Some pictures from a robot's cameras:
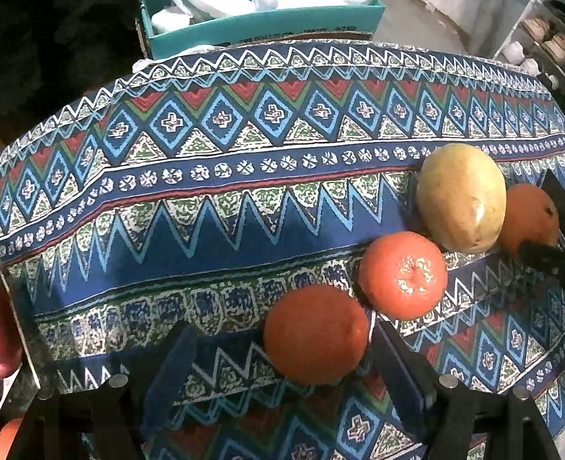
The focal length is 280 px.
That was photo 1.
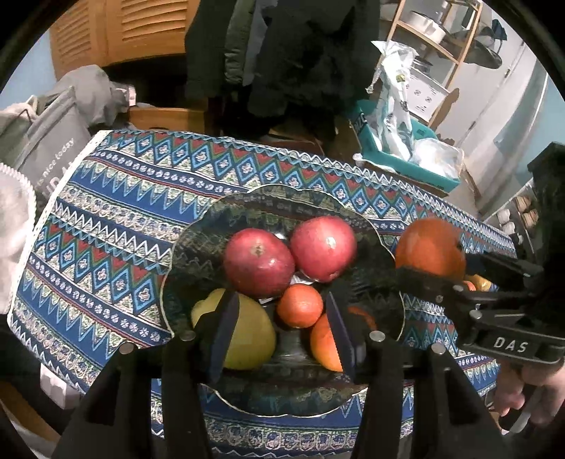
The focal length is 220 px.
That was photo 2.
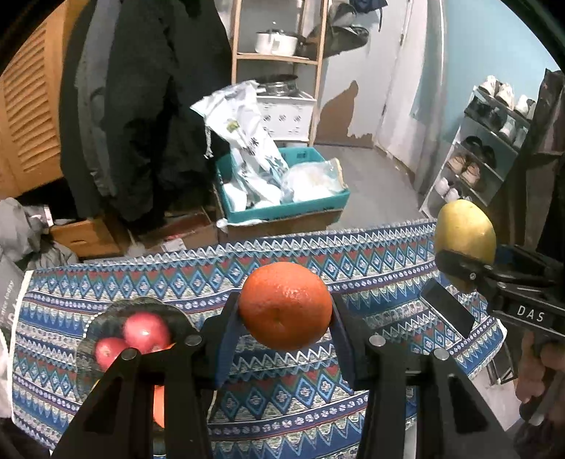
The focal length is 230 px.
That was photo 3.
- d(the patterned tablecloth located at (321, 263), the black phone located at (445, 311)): 29.5 centimetres
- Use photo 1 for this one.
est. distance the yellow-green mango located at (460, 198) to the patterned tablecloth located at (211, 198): 13.7 centimetres
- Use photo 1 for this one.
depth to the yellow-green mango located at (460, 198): 12.5 centimetres
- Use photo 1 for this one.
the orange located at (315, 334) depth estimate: 10.1 centimetres
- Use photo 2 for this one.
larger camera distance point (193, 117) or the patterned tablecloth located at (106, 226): point (193, 117)
